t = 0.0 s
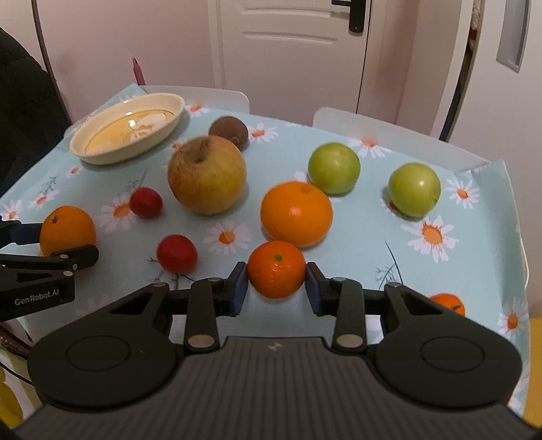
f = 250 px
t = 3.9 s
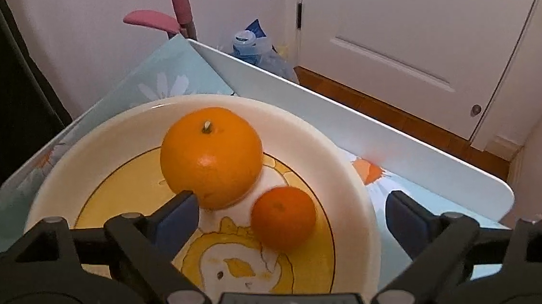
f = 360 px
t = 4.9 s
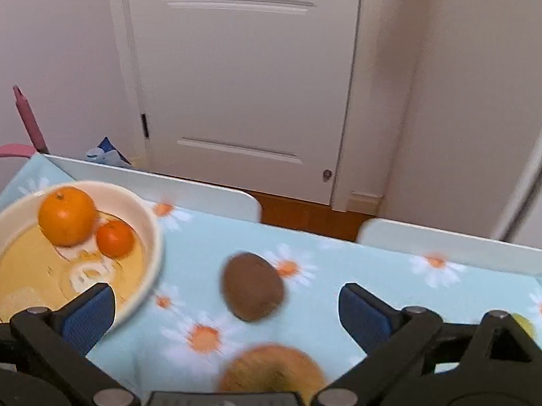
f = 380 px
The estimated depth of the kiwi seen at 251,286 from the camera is 0.300 m.
